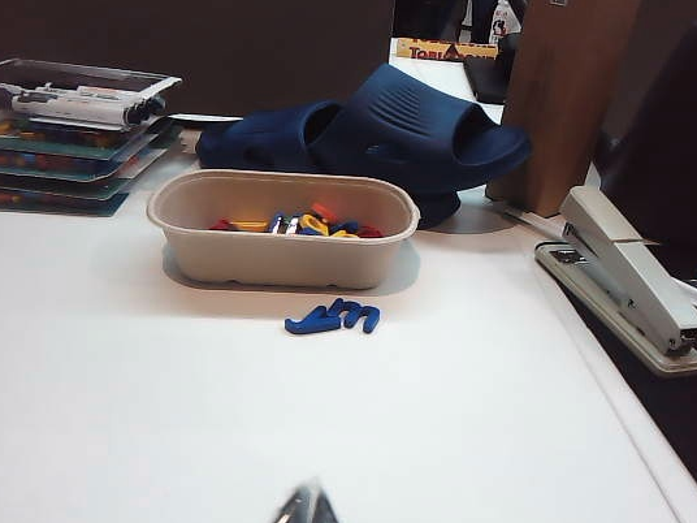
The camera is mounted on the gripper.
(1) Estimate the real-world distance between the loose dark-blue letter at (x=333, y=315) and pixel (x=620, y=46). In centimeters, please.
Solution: 34.0 centimeters
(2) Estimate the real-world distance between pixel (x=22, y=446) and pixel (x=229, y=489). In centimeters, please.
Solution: 10.3 centimeters
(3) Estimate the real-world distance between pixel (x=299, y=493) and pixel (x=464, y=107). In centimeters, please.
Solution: 35.7 centimeters
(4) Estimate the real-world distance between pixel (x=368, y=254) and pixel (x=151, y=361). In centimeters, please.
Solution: 15.0 centimeters
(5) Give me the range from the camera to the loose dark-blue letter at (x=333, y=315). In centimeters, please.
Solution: 38.6 centimeters
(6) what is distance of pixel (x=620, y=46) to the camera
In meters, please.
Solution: 0.497 meters
